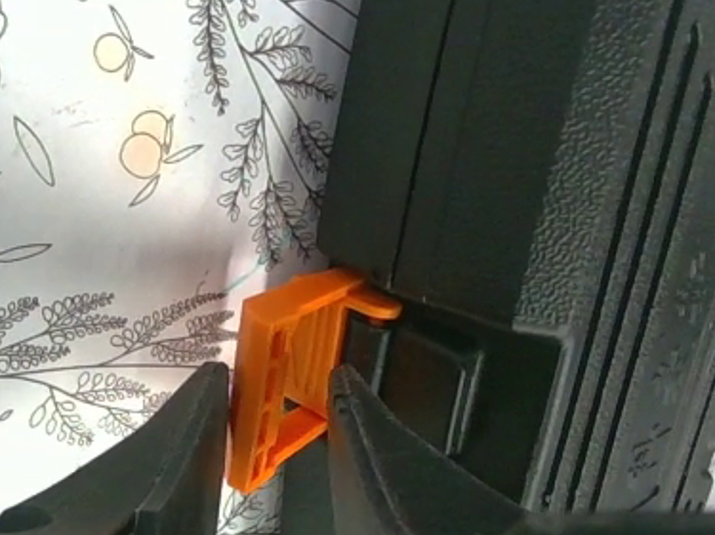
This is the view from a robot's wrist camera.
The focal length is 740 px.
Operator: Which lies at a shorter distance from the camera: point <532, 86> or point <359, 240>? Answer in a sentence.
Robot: Point <532, 86> is nearer the lens.
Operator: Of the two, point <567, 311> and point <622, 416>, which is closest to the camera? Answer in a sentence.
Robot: The nearer one is point <567, 311>.
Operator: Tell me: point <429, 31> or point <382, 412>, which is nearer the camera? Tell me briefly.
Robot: Point <382, 412>, it seems.
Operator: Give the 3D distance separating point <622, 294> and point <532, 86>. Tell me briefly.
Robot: Close to 2.0 inches.
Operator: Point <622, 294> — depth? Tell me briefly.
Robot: Close to 6.4 inches.
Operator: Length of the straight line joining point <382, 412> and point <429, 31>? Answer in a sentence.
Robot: That's roughly 3.2 inches.
